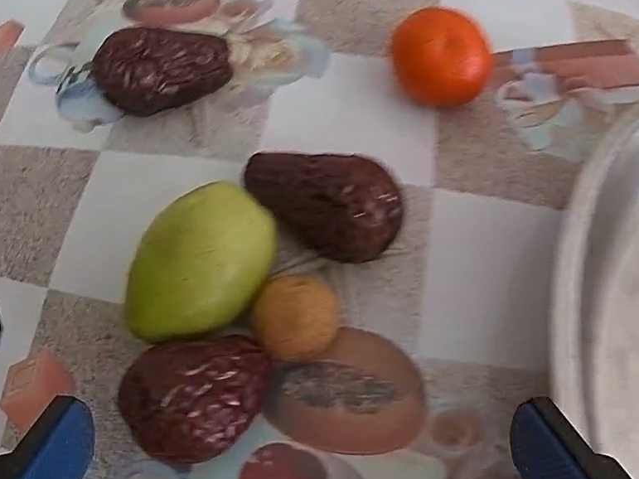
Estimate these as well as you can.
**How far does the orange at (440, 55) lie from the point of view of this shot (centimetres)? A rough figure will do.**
17cm

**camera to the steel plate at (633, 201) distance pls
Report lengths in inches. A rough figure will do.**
6in

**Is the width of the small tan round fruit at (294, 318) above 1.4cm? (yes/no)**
Yes

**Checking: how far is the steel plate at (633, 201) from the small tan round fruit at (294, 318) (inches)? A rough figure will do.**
5in

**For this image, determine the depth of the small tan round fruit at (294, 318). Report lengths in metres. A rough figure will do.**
0.14m

